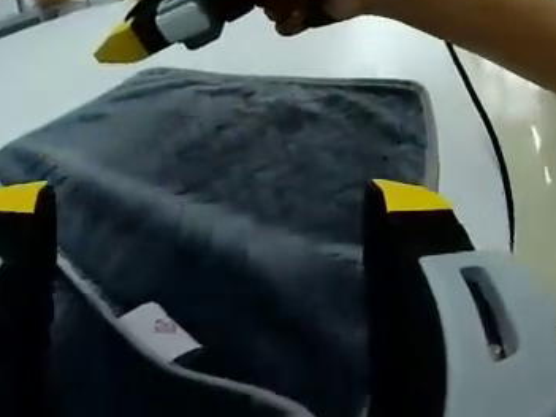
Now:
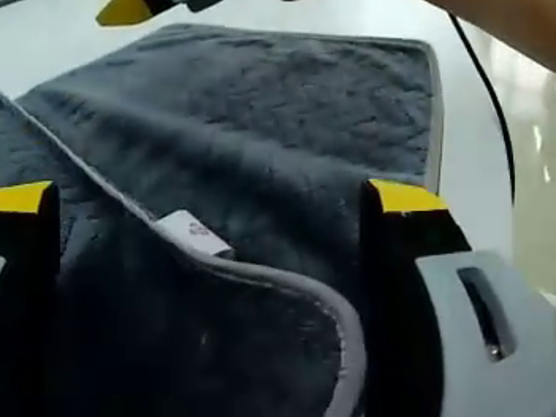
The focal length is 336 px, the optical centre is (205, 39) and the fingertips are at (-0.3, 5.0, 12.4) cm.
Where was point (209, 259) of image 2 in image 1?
[166, 364]
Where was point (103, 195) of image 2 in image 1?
[67, 281]
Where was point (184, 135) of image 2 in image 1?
[153, 208]
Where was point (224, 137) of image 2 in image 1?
[194, 211]
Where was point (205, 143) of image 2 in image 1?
[174, 218]
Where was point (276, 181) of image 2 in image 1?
[250, 266]
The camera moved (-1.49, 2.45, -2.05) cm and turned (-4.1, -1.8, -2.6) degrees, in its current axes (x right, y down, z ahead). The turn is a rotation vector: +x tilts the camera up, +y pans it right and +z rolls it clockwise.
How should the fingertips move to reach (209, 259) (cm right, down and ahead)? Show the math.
In image 1: (166, 364)
Lens distortion: too large to triangulate
Estimated depth ≈ 10.5 cm
Right of the camera ≈ 0.1 cm
Down from the camera ≈ 8.1 cm
Offset = (right, down, depth) - fingertips = (0.1, 8.1, 10.5) - (-0.3, 5.0, 12.4) = (0.4, 3.1, -1.9) cm
Is that point where the fingertips would close? no
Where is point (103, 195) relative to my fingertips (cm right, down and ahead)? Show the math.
In image 1: (67, 281)
Lens distortion: too large to triangulate
Estimated depth ≈ 15.2 cm
Right of the camera ≈ -5.2 cm
Down from the camera ≈ 7.9 cm
Offset = (right, down, depth) - fingertips = (-5.2, 7.9, 15.2) - (-0.3, 5.0, 12.4) = (-4.9, 2.9, 2.8) cm
Is that point where the fingertips would close? no
